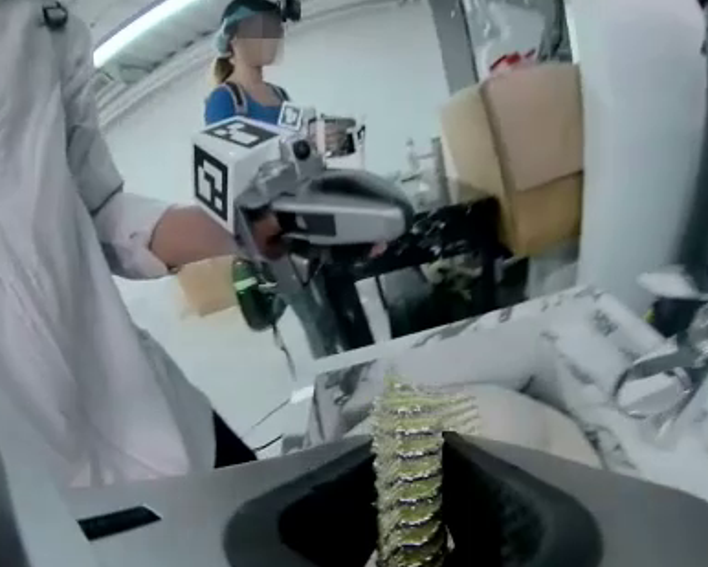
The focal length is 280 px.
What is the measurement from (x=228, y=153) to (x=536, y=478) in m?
0.254

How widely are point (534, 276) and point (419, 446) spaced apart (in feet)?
3.940

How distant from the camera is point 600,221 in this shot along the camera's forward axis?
0.508 meters

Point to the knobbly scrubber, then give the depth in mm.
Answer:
(409, 542), 68 mm

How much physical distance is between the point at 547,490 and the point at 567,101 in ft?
2.525

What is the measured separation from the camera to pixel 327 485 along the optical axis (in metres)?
0.067

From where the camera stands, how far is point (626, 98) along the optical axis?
36.0 cm

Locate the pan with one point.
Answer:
(542, 421)

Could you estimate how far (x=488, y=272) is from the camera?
0.828 meters

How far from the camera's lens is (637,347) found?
21.4 cm

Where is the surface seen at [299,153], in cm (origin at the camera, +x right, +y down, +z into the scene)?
(-5.0, -11.3, 23.6)

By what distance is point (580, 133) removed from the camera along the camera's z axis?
1.589ft

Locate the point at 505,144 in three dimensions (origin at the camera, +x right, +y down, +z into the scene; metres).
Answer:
(0.328, -0.324, 0.531)

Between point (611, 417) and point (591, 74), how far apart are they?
69.3 cm

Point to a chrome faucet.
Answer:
[679, 358]

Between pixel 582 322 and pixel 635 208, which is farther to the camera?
pixel 635 208

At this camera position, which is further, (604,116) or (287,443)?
(604,116)

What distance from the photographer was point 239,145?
0.691 feet

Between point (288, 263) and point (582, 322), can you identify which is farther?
point (582, 322)

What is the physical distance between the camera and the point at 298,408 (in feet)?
1.040
